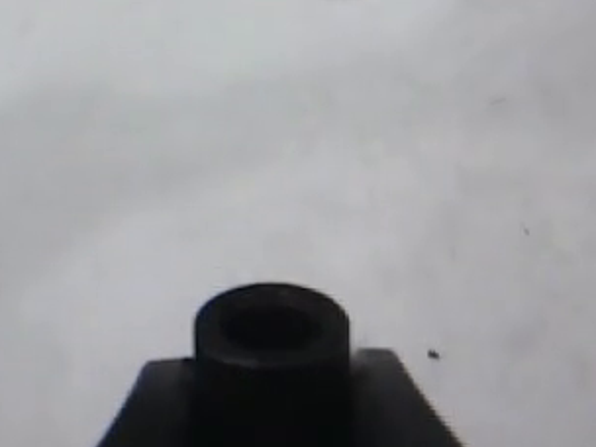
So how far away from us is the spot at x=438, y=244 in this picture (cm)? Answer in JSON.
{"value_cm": 31.4}
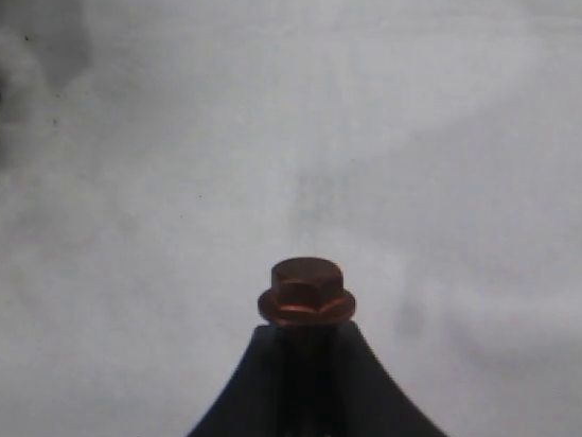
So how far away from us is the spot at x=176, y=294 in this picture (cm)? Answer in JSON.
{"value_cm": 21.8}
